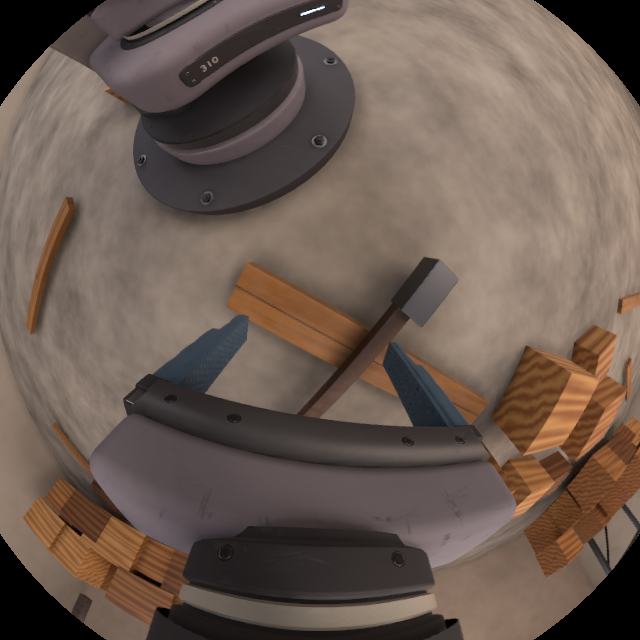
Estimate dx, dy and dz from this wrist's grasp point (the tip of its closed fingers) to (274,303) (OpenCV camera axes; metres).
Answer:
(-0.076, -0.048, 0.186)

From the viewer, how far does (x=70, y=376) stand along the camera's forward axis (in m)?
0.517

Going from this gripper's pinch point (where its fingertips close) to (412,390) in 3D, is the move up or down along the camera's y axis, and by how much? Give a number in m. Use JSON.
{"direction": "down", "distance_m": 0.028}

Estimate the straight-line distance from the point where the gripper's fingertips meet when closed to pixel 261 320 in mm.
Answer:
221

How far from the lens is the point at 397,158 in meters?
0.352

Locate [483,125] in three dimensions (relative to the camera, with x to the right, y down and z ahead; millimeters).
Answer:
(383, -456, 307)

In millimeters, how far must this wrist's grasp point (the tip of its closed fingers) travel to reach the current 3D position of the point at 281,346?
265

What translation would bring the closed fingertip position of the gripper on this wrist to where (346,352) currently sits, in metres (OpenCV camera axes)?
(0.050, 0.040, 0.211)

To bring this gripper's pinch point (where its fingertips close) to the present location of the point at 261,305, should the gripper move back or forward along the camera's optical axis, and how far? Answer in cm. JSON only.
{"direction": "forward", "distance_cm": 18.7}

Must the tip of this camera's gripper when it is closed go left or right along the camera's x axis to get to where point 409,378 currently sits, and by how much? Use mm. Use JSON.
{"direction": "right", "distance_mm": 65}

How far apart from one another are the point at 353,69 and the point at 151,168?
474 millimetres

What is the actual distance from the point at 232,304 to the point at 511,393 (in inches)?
28.93

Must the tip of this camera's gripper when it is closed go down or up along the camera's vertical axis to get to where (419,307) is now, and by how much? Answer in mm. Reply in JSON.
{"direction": "up", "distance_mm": 38}

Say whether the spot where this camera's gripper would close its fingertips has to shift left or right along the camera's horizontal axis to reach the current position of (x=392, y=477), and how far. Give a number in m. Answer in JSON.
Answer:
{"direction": "right", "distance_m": 0.022}

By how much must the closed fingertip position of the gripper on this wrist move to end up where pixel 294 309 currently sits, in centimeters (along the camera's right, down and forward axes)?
(-4.2, -3.7, 18.9)

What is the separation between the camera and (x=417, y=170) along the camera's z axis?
1.171 ft

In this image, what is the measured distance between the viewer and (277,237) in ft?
1.311

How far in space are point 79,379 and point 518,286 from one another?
56.34 inches

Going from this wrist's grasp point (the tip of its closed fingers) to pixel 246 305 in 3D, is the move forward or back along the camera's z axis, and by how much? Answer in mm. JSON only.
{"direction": "forward", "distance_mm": 188}

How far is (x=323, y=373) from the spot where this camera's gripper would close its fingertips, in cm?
28.4
